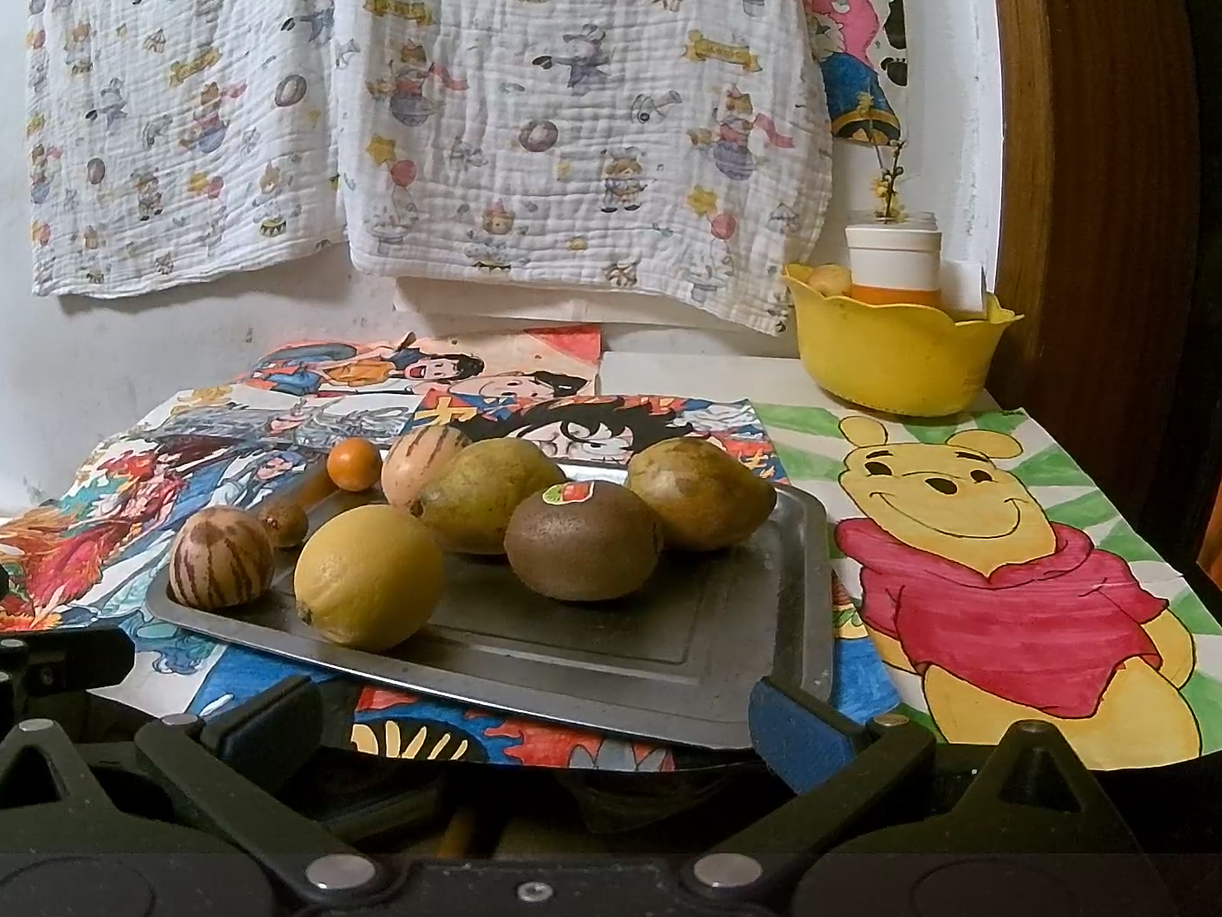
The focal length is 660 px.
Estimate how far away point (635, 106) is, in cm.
52.1
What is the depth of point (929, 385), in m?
0.437
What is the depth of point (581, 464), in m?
0.389
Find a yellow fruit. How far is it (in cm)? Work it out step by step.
Pixel: (368, 581)
Edges: (322, 634), (417, 520)
Size in pixels = √((417 − 322)² + (634 − 520)²) = 148 px
True size ≈ 5.6 cm
Distance = focal length × true size ÷ size in pixels = 660 × 5.6 ÷ 148 = 25.0 cm
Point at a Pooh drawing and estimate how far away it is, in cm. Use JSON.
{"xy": [991, 601], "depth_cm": 27.1}
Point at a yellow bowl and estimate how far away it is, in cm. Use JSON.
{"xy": [888, 358], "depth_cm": 43.7}
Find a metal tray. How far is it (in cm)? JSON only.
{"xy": [667, 664], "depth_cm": 24.5}
